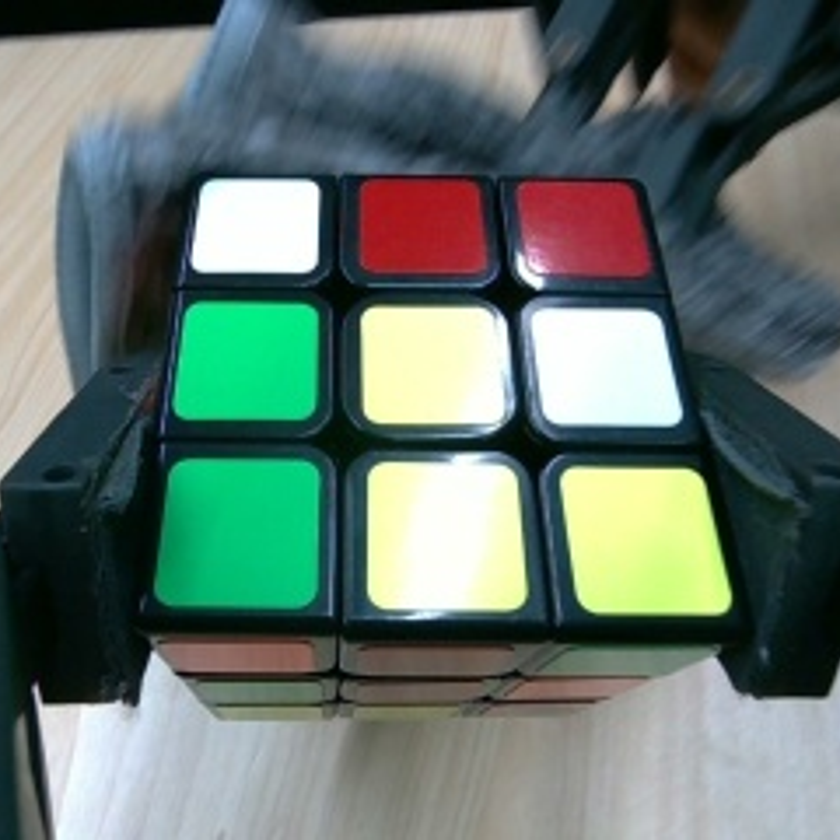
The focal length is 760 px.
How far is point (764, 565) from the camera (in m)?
0.071
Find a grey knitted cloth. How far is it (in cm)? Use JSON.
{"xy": [761, 306], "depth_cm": 14.4}
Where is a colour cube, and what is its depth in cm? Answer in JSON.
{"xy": [446, 551], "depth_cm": 7.4}
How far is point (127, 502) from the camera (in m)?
0.074
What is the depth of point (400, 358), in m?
0.086
